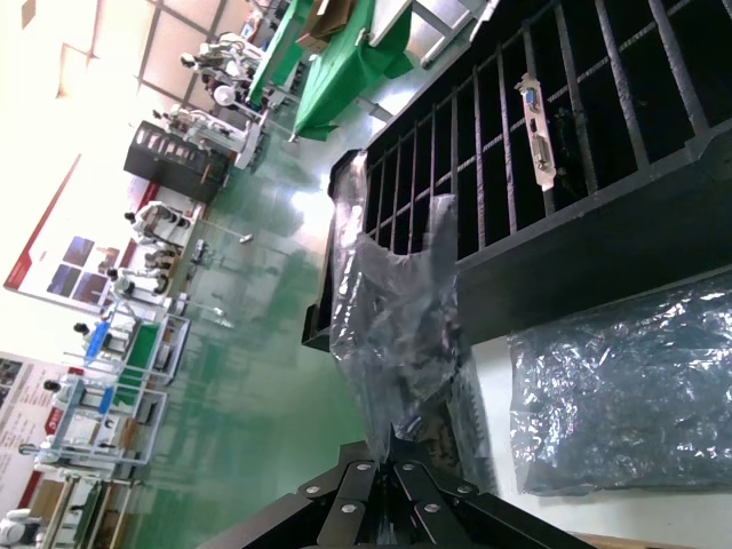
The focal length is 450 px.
**Question:** Please compare pixel x=596, y=386 and pixel x=117, y=384 and say which is nearer to the camera.
A) pixel x=596, y=386 B) pixel x=117, y=384
**Answer:** A

**Question:** Pixel x=101, y=50 and pixel x=254, y=349: which of them is farther from the lens?
A) pixel x=254, y=349 B) pixel x=101, y=50
**Answer:** B

**Question:** Estimate the distance between the camera and pixel x=683, y=413.
A) 0.7m B) 0.3m C) 1.4m
**Answer:** B

**Question:** Tell me the distance from the viewpoint to pixel x=88, y=87.
A) 32.6m B) 67.8m C) 15.7m D) 7.6m
**Answer:** D

